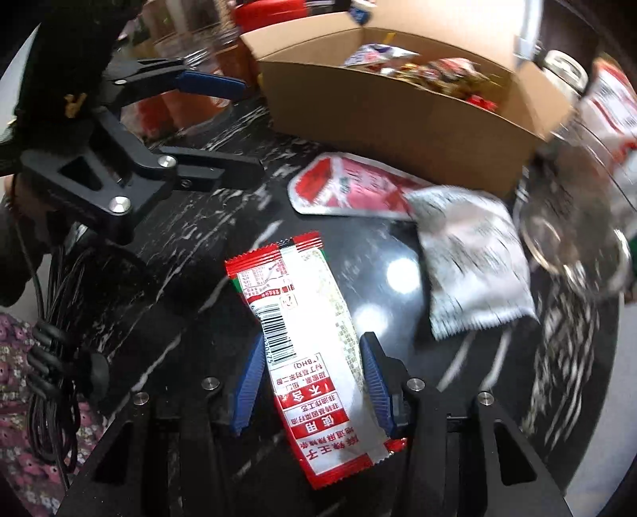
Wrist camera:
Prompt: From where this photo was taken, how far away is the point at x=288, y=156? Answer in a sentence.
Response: In this image, the depth of the point at x=288, y=156 is roughly 19.8 centimetres.

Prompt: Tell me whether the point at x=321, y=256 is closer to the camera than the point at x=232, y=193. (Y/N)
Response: Y

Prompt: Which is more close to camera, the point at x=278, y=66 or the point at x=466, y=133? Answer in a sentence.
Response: Checking the point at x=278, y=66 against the point at x=466, y=133, the one with less depth is the point at x=466, y=133.

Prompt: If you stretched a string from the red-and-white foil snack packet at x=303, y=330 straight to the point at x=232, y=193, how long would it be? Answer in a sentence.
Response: The point at x=232, y=193 lies at a distance from the red-and-white foil snack packet at x=303, y=330 of about 13.0 centimetres.

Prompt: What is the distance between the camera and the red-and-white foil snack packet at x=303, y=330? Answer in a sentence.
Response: In this image, the depth of the red-and-white foil snack packet at x=303, y=330 is roughly 11.6 centimetres.

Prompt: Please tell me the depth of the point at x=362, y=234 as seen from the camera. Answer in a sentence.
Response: From the viewpoint of this photo, the point at x=362, y=234 is 15.7 centimetres away.

